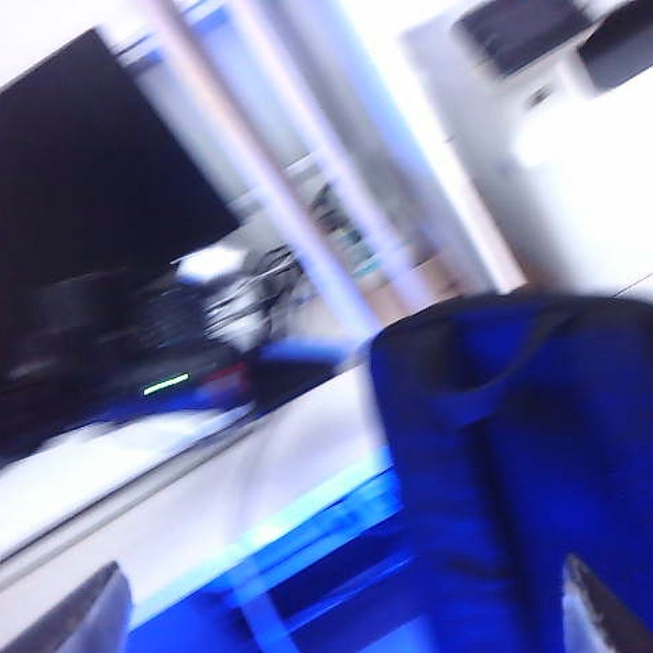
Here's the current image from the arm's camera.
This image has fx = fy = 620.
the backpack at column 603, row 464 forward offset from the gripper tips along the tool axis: 227 millimetres.
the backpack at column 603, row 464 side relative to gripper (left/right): Right.
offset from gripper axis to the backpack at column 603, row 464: Right: 128 millimetres / down: 197 millimetres.
